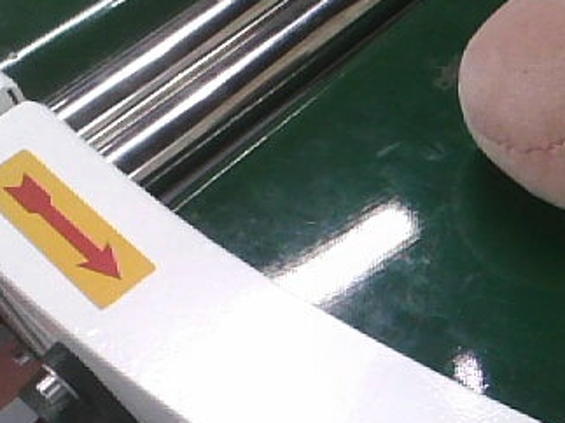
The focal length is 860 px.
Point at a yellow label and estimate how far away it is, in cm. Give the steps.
Location: (95, 257)
Edges: (42, 250), (87, 204)
Apparent size = √((87 - 42)² + (250 - 204)²) = 64 px
Actual size ≈ 2.4 cm
Distance = focal length · actual size / apparent size = 860 · 2.4 / 64 = 32.2 cm
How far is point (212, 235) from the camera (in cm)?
37.9
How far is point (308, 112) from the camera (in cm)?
41.3
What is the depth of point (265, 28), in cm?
43.7
